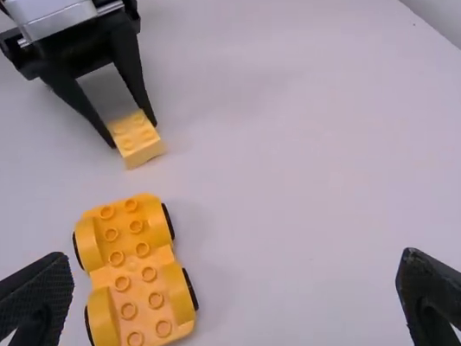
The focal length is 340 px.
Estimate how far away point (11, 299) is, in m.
0.07
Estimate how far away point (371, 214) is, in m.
0.27
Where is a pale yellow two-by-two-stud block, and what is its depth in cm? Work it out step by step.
Position in the image: (138, 141)
Endpoints: (127, 117), (147, 160)
Size in pixels = √((147 - 127)² + (160 - 117)²) = 47 px
True size ≈ 3.8 cm
Depth = focal length × true size / size in pixels = 340 × 3.8 / 47 = 27.5 cm
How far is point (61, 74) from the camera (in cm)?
23.7
